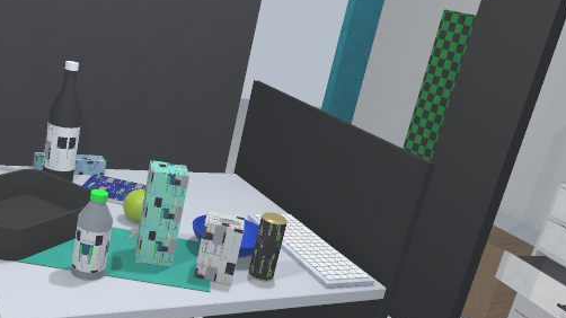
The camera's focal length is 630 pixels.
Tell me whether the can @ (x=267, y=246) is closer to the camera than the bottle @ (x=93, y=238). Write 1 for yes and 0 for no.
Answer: 0
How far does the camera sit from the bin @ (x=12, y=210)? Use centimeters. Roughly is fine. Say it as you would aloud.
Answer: one hundred thirty centimetres
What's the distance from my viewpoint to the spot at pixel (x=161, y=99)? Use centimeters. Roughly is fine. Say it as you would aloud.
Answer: one hundred eighty-three centimetres
